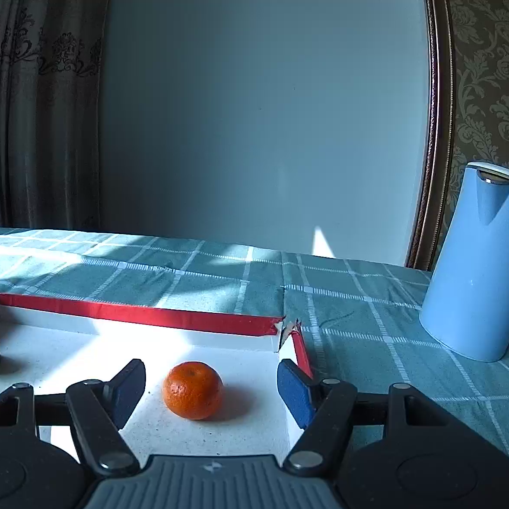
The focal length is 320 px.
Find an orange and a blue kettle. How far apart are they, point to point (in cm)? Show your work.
Orange: pixel (192, 389), depth ≈ 21.0 cm
Blue kettle: pixel (480, 281), depth ≈ 27.8 cm
Difference across the image ≈ 33.1 cm
Depth difference = 27.8 - 21.0 = 6.8 cm
Distance = sqrt(difference across the image^2 + depth difference^2) = sqrt(33.1^2 + 6.8^2) = 33.8 cm
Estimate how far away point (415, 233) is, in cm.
76.0
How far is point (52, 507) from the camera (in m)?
0.040
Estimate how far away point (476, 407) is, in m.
0.214
